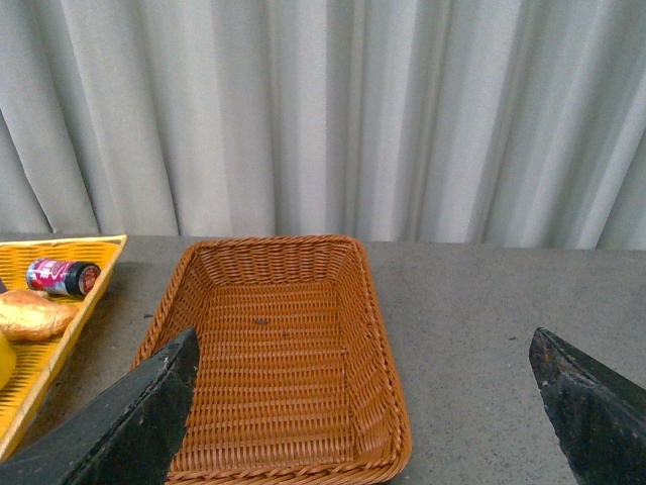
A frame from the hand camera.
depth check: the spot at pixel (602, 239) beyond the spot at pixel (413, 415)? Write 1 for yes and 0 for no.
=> 1
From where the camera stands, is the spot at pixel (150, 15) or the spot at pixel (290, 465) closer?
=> It's the spot at pixel (290, 465).
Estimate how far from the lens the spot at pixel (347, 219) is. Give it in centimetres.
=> 74.2 cm.
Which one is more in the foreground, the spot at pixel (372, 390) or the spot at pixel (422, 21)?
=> The spot at pixel (372, 390), I think.
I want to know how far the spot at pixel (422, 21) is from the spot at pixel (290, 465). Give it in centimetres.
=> Estimated: 56.4 cm.
